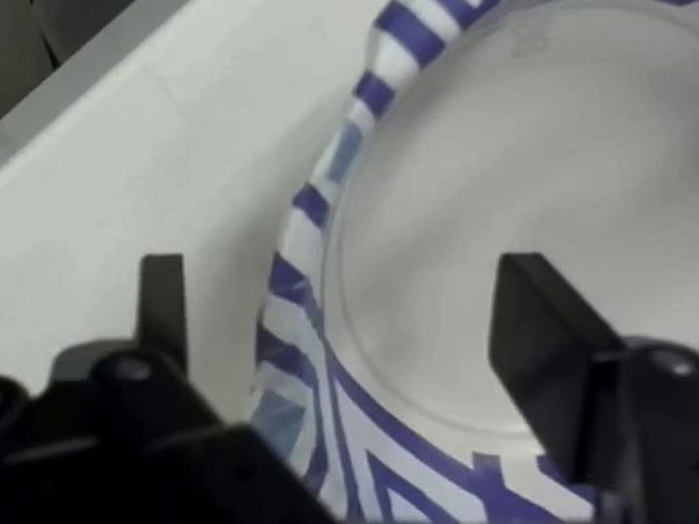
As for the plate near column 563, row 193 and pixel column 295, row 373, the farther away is the plate near column 563, row 193.
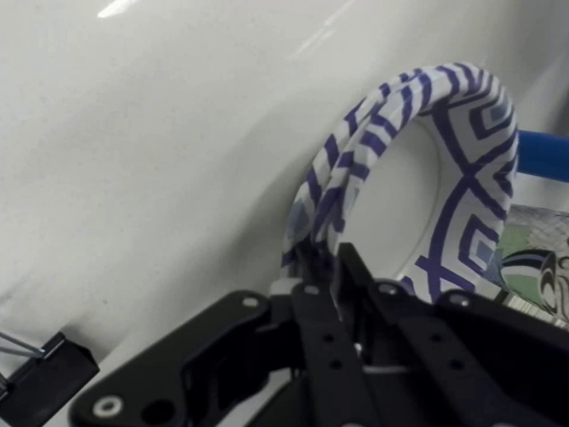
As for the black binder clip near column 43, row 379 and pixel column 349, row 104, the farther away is pixel column 349, row 104.
